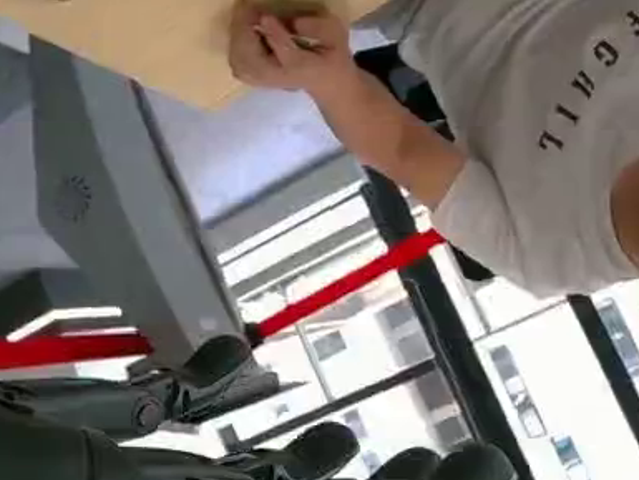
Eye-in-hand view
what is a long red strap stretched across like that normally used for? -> blocking off an area
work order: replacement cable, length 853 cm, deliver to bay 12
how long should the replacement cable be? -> the replacement cable should be 853 cm long.
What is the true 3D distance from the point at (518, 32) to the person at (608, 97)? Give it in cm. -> about 15 centimeters
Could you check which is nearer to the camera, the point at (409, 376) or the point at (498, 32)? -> the point at (498, 32)
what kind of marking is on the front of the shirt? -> dark printed letters
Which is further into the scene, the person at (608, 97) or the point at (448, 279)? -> the point at (448, 279)
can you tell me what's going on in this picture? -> a tilted view shows someone in a light grey t-shirt with a hand at a tan surface, with black robotic fingers along the bottom and big windows behind.
